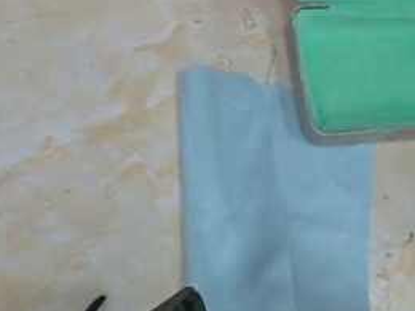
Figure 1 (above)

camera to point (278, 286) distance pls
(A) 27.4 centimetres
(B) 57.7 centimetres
(A)
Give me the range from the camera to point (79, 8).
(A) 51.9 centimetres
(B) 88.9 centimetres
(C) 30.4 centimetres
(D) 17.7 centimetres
(C)
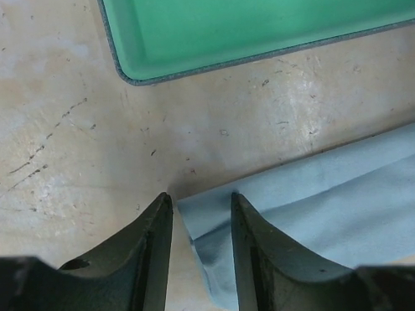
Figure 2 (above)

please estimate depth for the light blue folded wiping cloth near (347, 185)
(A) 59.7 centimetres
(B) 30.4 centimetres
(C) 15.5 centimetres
(C)
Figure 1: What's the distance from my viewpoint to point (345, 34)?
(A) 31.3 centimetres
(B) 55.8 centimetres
(A)
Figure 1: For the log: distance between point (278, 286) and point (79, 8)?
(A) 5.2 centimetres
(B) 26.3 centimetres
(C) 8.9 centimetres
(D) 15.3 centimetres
(D)
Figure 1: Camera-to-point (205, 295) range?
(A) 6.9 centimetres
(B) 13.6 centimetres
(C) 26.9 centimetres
(C)
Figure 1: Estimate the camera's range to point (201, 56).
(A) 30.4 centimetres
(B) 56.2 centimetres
(A)
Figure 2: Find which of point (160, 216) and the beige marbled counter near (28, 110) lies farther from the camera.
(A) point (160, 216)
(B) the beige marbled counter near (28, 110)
(B)
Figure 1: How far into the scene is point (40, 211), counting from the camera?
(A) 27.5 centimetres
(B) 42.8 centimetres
(A)
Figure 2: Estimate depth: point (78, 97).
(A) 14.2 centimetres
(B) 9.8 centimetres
(A)
